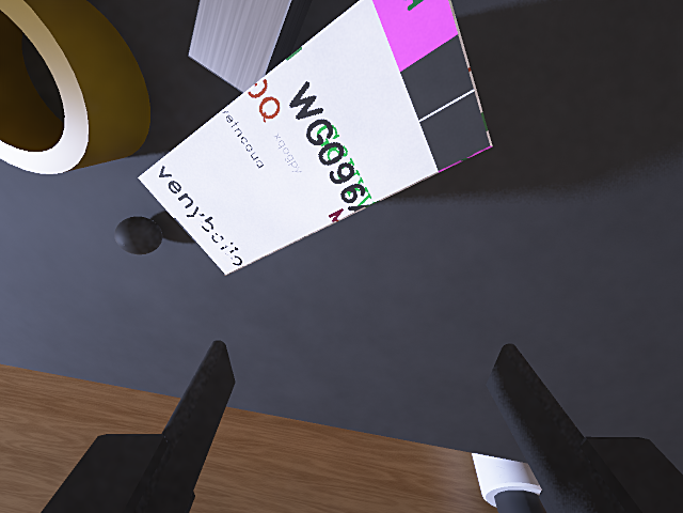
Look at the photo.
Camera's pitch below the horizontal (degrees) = 58
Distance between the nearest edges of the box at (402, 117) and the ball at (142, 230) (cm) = 10.8
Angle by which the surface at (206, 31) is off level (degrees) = 0
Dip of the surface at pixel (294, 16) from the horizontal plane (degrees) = 90
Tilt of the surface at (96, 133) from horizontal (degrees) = 90
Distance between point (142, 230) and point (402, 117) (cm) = 22.6
